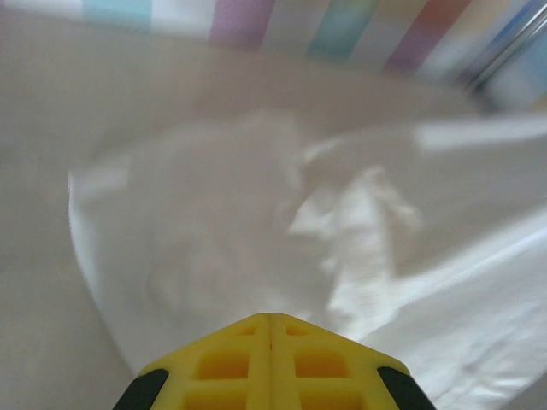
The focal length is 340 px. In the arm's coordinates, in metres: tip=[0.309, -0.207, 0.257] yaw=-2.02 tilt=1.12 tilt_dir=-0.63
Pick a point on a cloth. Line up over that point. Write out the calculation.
Cloth: at (213, 223)
Going straight down, the gripper lands at: (169, 409)
Offset right in the picture ≈ 0.016 m
Offset up in the picture ≈ 0.171 m
Picture right, in the arm's axes = (cos(yaw), sin(yaw)) = (cos(-2.02), sin(-2.02)) = (-0.434, -0.901)
Picture up, in the arm's axes = (-sin(yaw), cos(yaw)) = (0.901, -0.434)
Move = offset right · picture right + offset up · picture up = 0.016 · (-0.434, -0.901) + 0.171 · (0.901, -0.434) = (0.147, -0.089) m
New position = tip + move = (0.309, -0.207) + (0.147, -0.089) = (0.456, -0.296) m
Distance to move = √(0.147² + (-0.089)²) = 0.172 m
Lined up before the move (within 0.02 m)? 0.172 ≥ 0.02, so no
